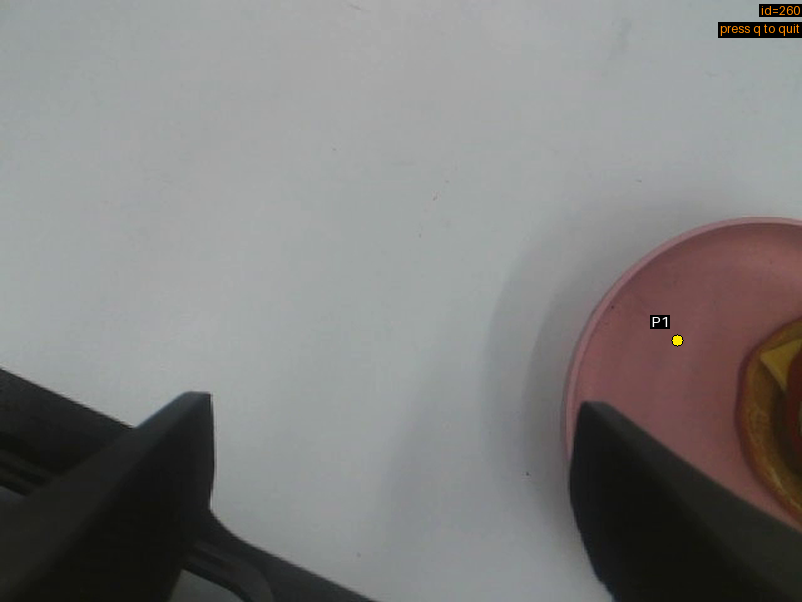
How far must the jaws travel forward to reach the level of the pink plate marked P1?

17.6 cm more.

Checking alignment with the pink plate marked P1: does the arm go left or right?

From what I can see, right.

